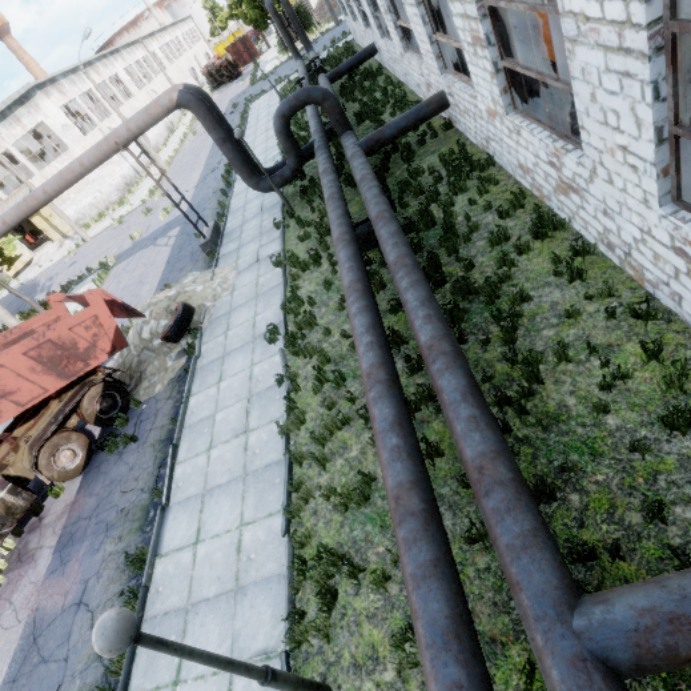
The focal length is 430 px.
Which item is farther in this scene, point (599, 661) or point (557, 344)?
point (557, 344)

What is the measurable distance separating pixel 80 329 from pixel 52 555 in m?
5.34

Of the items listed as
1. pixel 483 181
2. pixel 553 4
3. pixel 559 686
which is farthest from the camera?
pixel 483 181

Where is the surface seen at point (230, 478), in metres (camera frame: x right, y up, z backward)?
(-2.30, -2.62, -8.54)

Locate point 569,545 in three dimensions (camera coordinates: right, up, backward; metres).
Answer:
(2.58, -2.30, -5.29)

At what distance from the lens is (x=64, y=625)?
27.0ft

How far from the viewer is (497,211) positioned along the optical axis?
9361 millimetres

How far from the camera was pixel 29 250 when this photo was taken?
38178mm

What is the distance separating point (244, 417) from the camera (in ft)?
31.1

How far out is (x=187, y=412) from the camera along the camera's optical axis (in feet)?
35.1

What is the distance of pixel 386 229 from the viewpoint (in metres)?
9.06

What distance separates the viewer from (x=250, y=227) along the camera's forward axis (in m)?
16.7

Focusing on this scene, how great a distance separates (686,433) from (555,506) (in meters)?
1.74

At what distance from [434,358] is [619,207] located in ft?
11.3

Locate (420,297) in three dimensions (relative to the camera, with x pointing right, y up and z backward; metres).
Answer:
(1.23, 0.83, -7.23)

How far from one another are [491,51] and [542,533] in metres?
8.15

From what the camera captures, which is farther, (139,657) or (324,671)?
(139,657)

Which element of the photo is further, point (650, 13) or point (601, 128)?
point (601, 128)

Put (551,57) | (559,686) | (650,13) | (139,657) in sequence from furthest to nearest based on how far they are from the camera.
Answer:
(551,57), (139,657), (650,13), (559,686)

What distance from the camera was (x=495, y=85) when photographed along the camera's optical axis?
8.35 meters

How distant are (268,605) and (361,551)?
163 centimetres

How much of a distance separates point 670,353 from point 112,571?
1033 centimetres

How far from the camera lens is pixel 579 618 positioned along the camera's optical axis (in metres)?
3.84
